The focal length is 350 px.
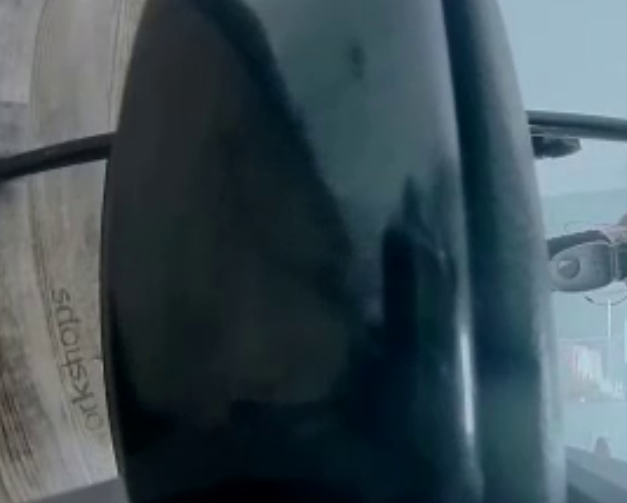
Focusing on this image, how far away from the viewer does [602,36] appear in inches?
37.34

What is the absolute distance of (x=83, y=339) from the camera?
0.386 m

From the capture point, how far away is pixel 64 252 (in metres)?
0.384

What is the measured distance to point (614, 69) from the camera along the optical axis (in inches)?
45.65

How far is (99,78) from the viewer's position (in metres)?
0.423

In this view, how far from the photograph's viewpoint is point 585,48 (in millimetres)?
1049

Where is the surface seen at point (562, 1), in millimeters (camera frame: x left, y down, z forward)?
(-728, -817, 816)

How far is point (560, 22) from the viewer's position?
0.927 meters

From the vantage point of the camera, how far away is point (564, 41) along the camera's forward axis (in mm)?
1036

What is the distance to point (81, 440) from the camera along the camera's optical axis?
0.358m

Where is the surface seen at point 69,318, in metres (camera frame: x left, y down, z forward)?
(0.279, 0.070, 0.378)
